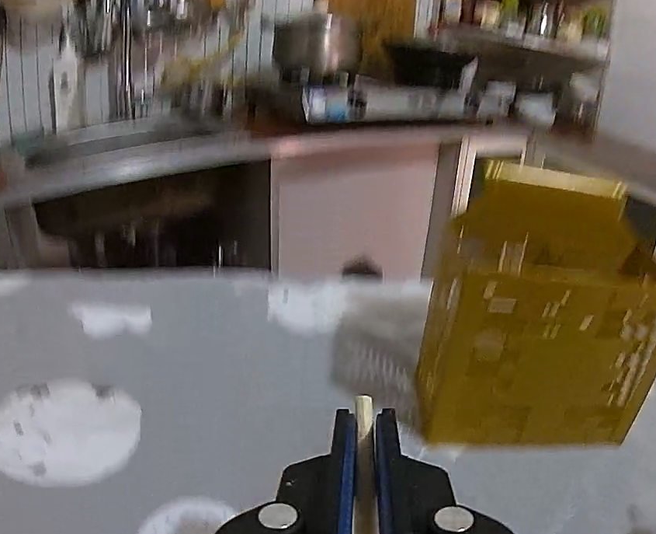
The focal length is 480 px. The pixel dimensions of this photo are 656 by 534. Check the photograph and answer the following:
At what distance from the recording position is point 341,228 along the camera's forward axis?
4.073 ft

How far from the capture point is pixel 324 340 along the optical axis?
374 mm

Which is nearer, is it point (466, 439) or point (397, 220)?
point (466, 439)

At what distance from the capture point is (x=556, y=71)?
178.5 centimetres

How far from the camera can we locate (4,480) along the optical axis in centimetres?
22.5

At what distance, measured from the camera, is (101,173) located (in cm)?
80.3

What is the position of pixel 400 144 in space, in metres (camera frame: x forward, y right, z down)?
(1.243, 0.190, -0.329)

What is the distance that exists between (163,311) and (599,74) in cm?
198.0

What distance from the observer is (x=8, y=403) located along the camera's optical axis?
0.282 metres

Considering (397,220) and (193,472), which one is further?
(397,220)

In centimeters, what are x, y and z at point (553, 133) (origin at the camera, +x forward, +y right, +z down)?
(145.9, 75.5, -46.8)

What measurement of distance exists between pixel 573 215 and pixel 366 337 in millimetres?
184

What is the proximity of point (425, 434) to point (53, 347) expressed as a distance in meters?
0.295

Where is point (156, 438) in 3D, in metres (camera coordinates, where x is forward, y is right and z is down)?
(0.277, -0.111, 0.106)

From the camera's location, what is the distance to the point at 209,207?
3.521ft

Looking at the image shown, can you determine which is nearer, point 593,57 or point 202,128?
point 202,128

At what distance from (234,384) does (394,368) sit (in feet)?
0.390

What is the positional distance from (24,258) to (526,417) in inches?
37.27

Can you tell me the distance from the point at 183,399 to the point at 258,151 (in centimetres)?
74.5

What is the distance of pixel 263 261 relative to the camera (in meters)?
1.160

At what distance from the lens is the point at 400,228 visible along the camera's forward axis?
138.3 cm

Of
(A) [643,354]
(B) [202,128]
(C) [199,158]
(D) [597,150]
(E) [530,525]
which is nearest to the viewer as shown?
(E) [530,525]

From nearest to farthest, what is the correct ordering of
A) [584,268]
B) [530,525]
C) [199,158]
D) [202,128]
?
[530,525] < [584,268] < [199,158] < [202,128]
